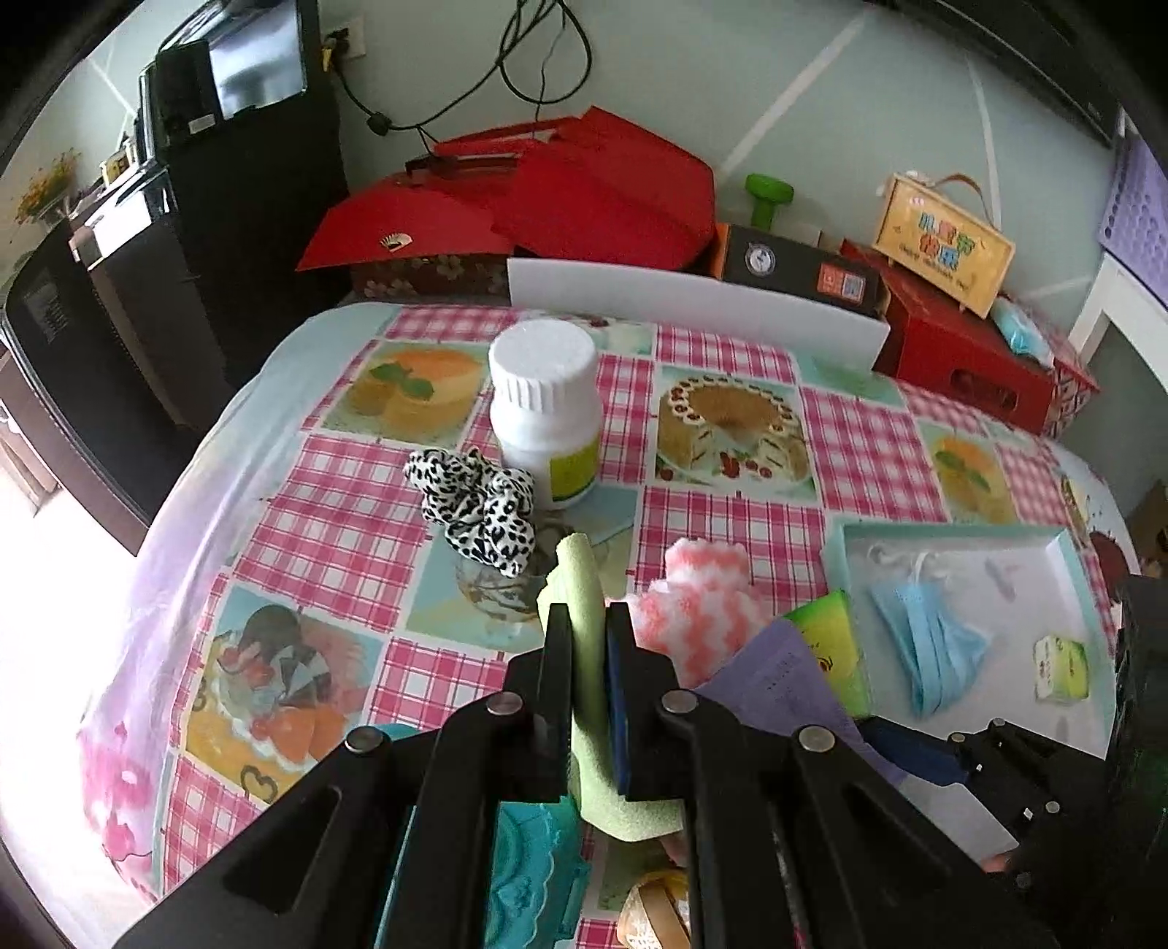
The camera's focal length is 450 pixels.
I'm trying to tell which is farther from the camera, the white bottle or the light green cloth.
the white bottle

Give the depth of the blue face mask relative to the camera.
about 177 millimeters

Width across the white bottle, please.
about 55 millimeters

